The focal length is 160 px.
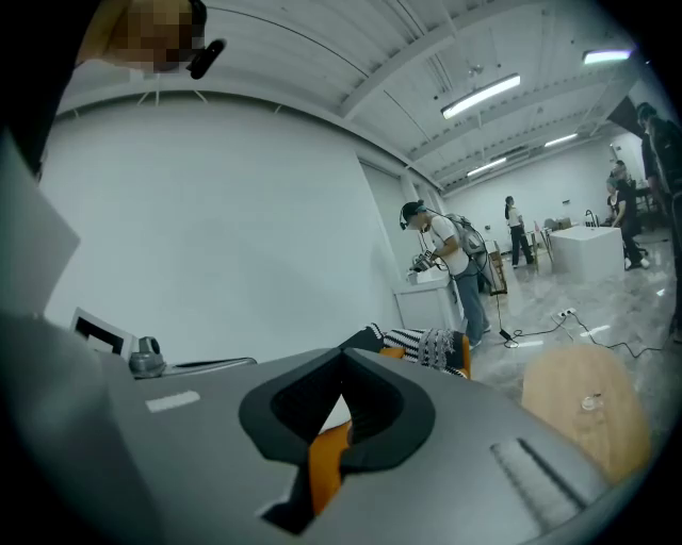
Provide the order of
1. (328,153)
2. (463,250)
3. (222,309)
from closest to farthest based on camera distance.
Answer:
(222,309), (463,250), (328,153)

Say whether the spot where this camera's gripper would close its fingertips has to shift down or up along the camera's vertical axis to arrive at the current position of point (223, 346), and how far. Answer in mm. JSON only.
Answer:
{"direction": "down", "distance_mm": 302}

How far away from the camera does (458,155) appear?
2785 mm

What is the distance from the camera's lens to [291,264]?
2.996 feet

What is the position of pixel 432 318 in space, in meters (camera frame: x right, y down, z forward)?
(0.747, 0.426, 1.253)

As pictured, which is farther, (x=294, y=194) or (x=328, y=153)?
(x=328, y=153)

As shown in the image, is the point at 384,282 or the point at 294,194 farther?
the point at 384,282

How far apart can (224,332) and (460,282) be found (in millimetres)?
1657

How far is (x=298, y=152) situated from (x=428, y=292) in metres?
1.59

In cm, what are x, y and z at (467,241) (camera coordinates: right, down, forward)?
(97.2, -22.2, 109.3)

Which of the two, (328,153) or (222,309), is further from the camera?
(328,153)

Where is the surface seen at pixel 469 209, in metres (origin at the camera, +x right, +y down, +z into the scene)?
(3.589, -1.730, 3.816)

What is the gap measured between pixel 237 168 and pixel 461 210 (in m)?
5.29

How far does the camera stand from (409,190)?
2.72m

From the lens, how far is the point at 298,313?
871 mm

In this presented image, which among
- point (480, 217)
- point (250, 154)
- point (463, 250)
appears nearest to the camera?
point (250, 154)

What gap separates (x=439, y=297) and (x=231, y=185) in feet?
5.41

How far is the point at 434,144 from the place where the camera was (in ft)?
7.17

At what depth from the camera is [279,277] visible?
0.85 meters

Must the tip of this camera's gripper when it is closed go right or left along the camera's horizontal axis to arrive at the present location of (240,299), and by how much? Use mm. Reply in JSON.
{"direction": "left", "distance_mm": 498}

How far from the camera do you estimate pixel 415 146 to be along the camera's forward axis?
2336 millimetres

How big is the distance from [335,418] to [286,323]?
0.58 m

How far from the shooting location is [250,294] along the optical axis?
735mm

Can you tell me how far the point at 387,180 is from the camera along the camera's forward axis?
96.49 inches

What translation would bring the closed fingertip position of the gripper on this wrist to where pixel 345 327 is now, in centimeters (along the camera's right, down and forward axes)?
(1.4, 34.0, 94.5)

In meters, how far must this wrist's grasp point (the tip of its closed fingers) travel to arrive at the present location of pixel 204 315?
0.80

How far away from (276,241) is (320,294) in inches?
16.27
